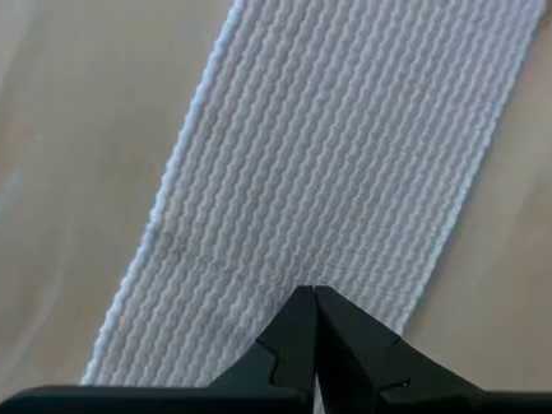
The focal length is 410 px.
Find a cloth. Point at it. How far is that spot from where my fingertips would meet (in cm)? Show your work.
Where the fingertips would meet: pixel (309, 305), depth ≈ 11.0 cm
Cloth: pixel (346, 108), depth ≈ 9.6 cm
Ahead = object depth - fingertip depth = 9.6 - 11.0 = -1.4 cm
Right of the fingertips ≈ 0.7 cm
Down from the fingertips ≈ -4.8 cm
Distance = √(ahead² + right² + down²) = √((-1.4)² + 0.7² + (-4.8)²) = 5.0 cm
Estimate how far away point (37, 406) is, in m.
0.03
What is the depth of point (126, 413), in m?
0.03
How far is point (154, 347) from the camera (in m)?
0.10
